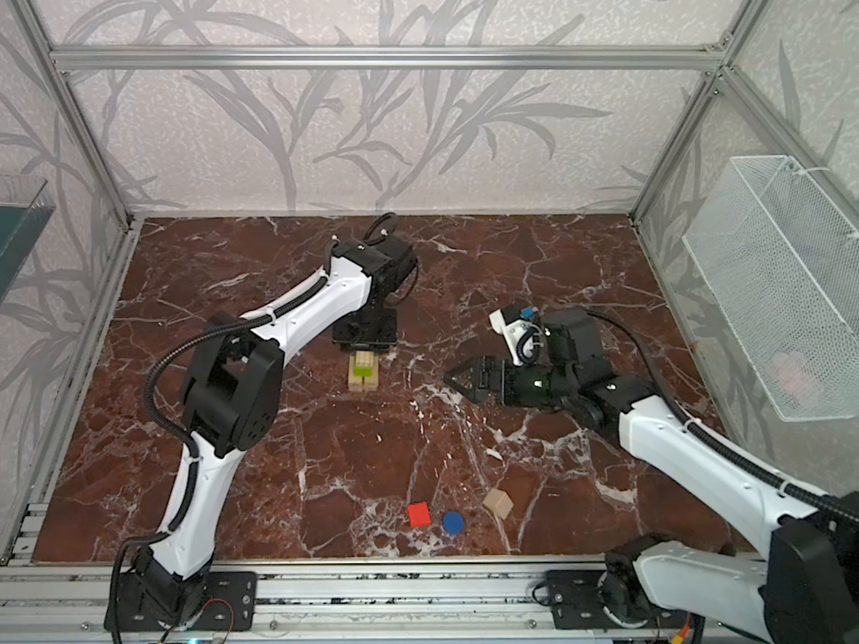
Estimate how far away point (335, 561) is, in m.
0.796
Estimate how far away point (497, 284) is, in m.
1.121
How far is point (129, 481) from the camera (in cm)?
86.5
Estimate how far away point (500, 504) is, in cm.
82.3
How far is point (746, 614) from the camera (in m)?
0.499
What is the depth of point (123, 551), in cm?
70.5
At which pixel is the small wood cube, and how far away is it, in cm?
(499, 503), 82.6 cm
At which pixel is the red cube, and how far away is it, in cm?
(418, 513), 82.6 cm
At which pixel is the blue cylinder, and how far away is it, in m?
(453, 521), 0.824 m
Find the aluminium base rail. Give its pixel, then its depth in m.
(381, 597), 0.765 m
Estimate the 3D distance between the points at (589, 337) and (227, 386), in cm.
43.6
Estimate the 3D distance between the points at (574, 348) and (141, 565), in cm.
59.1
